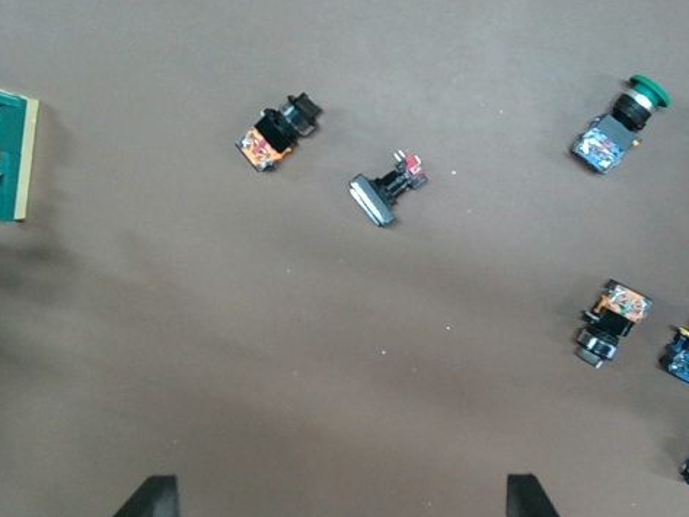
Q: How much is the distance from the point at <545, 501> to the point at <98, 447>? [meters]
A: The segment joining the point at <545, 501> and the point at <98, 447> has a length of 0.613 meters.
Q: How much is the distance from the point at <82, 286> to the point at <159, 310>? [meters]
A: The segment joining the point at <82, 286> and the point at <159, 310> has a length of 0.087 meters.
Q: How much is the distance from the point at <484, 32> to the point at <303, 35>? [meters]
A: The segment joining the point at <484, 32> and the point at <303, 35> has a length of 0.159 meters.
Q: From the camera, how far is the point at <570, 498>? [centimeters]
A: The point at <570, 498> lies at roughly 53.9 centimeters from the camera.
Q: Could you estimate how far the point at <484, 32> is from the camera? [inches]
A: In this image, the depth of the point at <484, 32> is roughly 19.2 inches.
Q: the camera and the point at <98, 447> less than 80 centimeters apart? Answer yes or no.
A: Yes
